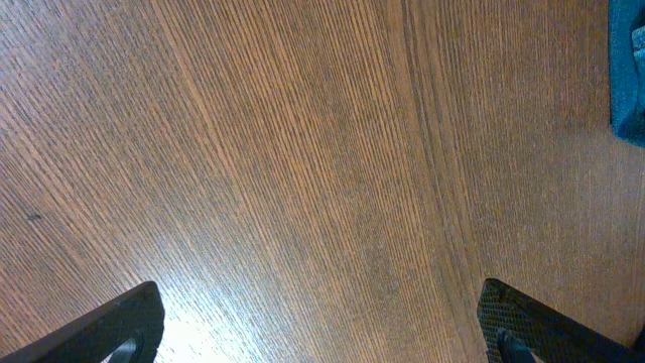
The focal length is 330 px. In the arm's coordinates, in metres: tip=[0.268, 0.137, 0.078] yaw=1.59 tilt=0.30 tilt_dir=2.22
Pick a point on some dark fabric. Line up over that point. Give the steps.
Dark fabric: at (630, 50)
Spot straight below the gripper: (282, 199)
Offset right in the image ≈ 0.214 m
Offset up in the image ≈ 0.083 m
Image right, in the arm's axes = (cos(yaw), sin(yaw)) = (cos(1.59), sin(1.59)) = (-0.019, 1.000)
Image up, in the arm's axes = (-sin(yaw), cos(yaw)) = (-1.000, -0.019)
Move = offset right × image right + offset up × image up = 0.214 × (-0.019, 1.000) + 0.083 × (-1.000, -0.019) = (-0.087, 0.212) m
Goal = tip + move = (0.268, 0.137) + (-0.087, 0.212) = (0.181, 0.349) m
Distance to move = √((-0.087)² + 0.212²) = 0.229 m
Already lined up (within 0.02 m)? 0.229 ≥ 0.02, so no
